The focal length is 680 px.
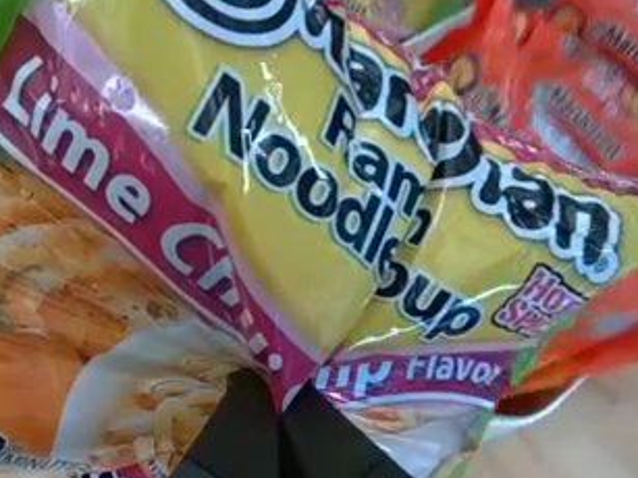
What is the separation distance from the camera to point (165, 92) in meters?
0.096

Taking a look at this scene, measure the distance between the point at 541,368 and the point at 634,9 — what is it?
0.174 m

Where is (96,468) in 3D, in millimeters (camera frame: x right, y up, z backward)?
(-41, -42, -115)

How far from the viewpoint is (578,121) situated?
12.61 inches

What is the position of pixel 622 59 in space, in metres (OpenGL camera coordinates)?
(0.131, 0.079, -0.334)

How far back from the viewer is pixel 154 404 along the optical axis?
11.3 centimetres

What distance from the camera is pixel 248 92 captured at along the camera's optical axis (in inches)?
3.92

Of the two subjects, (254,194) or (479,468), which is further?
(479,468)

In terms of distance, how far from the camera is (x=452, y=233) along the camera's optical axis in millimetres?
118

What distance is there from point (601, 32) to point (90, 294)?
299mm

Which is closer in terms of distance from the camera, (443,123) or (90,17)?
(90,17)

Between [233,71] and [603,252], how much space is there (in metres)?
0.078

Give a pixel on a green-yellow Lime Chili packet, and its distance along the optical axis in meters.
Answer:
(204, 183), 0.099 meters

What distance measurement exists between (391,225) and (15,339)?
0.219ft

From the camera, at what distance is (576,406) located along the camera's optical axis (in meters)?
0.358

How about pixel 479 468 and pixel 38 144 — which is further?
pixel 479 468

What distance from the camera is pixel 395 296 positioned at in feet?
0.374

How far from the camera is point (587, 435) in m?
0.350
